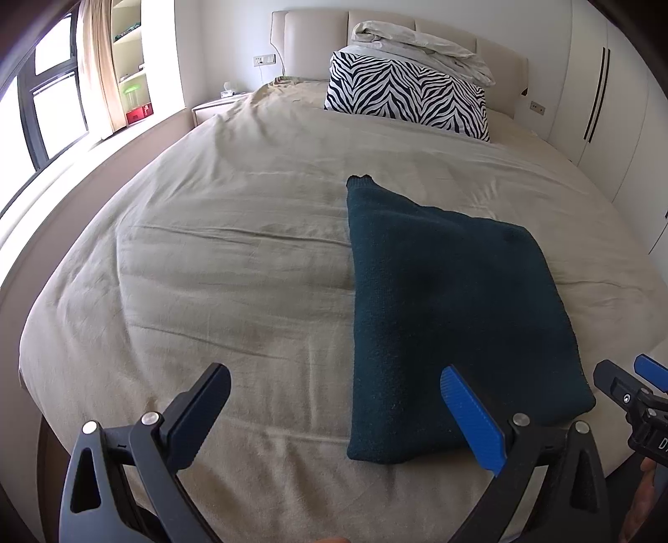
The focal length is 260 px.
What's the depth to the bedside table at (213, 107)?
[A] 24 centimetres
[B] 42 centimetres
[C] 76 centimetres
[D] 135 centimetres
[D] 135 centimetres

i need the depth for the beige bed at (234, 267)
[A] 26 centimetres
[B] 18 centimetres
[A] 26 centimetres

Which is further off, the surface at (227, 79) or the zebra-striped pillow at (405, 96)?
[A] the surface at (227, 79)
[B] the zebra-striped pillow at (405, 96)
[A] the surface at (227, 79)

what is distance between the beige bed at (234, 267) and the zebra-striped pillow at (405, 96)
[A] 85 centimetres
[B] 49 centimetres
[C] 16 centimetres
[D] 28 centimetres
[A] 85 centimetres

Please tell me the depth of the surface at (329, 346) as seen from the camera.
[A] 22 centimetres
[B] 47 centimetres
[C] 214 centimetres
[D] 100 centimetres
[A] 22 centimetres

